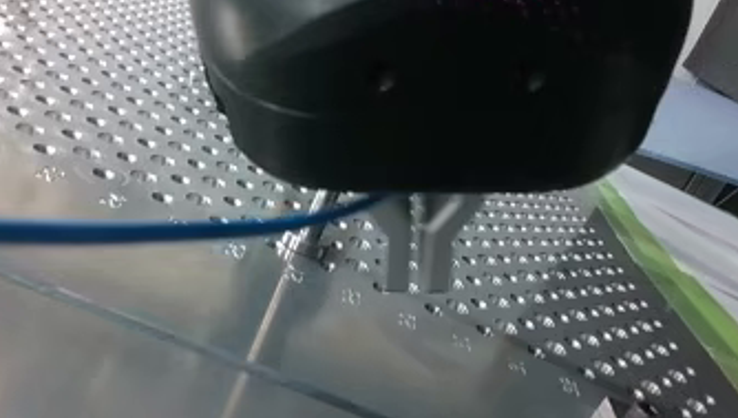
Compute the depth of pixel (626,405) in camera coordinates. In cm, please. I'd estimate 21.7 centimetres.
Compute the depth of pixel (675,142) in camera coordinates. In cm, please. I'd estimate 94.1 centimetres.
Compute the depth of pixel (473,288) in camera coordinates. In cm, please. I'd estimate 26.4 centimetres.
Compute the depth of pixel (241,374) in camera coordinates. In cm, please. I'd estimate 15.8 centimetres.
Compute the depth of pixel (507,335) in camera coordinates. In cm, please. I'd estimate 23.9 centimetres.
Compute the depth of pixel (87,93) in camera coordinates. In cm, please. I'd estimate 27.9 centimetres.
